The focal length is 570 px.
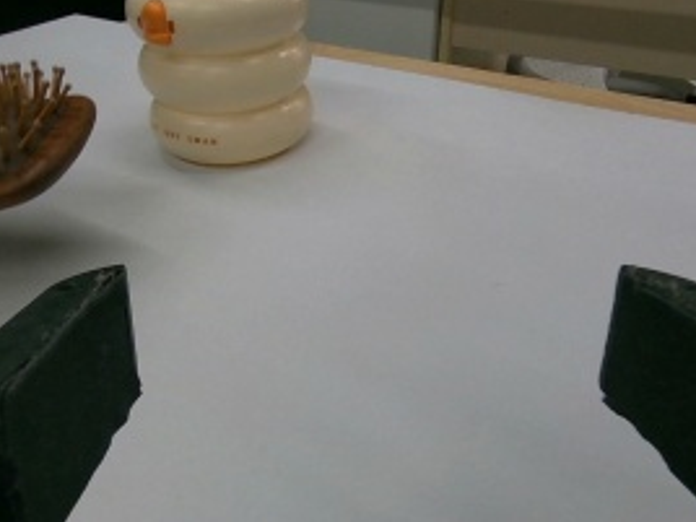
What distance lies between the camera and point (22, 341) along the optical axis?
0.068 metres

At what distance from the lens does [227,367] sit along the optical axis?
8.15 inches

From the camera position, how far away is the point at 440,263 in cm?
25.7

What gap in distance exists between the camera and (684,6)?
1.200 m

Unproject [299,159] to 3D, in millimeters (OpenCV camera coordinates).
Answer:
(-29, -61, 340)

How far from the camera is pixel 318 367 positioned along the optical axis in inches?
8.15

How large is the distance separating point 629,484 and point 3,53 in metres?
0.621

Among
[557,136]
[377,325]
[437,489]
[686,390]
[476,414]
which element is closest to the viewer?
[686,390]

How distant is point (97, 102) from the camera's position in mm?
425

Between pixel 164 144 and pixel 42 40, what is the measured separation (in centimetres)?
35.7

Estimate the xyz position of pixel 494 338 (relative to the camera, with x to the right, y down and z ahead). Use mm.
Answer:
(56, 30, 219)

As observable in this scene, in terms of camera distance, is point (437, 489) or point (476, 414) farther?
point (476, 414)

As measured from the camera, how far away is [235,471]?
0.567ft

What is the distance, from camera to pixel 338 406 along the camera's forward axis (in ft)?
0.635

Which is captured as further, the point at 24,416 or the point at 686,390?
the point at 686,390

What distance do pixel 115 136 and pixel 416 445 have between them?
29.8 cm

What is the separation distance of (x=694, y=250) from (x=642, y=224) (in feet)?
0.086

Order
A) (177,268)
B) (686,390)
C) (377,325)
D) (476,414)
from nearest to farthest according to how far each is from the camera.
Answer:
1. (686,390)
2. (476,414)
3. (377,325)
4. (177,268)

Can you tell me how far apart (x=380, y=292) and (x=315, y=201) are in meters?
0.082

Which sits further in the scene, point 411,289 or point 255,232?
point 255,232

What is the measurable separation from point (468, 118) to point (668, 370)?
324 mm

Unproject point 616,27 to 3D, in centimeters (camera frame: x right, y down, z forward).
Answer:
(60.1, -52.5, 128.7)

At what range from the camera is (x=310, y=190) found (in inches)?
12.24
